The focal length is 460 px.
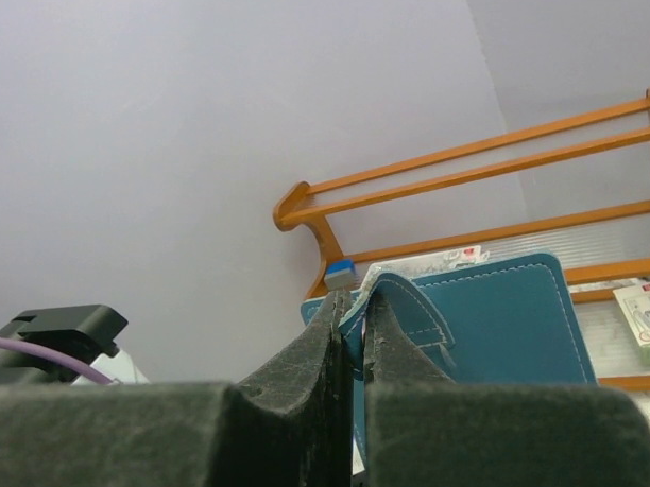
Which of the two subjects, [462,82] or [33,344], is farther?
[462,82]

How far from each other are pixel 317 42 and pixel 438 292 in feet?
2.103

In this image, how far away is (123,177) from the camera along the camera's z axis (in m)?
0.685

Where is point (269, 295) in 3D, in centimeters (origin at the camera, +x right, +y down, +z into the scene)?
(-9.2, 8.8, 79.9)

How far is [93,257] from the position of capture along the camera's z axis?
705mm

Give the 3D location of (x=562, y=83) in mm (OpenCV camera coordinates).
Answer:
(352, -238, 644)

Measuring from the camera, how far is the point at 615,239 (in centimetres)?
55.4

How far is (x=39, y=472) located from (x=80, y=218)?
0.728 meters

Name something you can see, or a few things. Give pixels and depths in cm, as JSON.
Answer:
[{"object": "holder", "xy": [505, 319], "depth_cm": 14.9}, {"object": "rack", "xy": [520, 203], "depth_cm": 85.2}]

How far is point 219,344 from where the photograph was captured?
800 mm

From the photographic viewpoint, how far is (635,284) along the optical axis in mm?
578

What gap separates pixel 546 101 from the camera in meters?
0.697

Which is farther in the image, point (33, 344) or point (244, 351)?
point (244, 351)

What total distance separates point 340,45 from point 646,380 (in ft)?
2.046

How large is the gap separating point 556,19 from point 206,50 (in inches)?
19.24

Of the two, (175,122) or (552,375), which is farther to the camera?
(175,122)

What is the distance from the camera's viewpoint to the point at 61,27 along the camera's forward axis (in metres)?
0.616

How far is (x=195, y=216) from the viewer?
728 millimetres
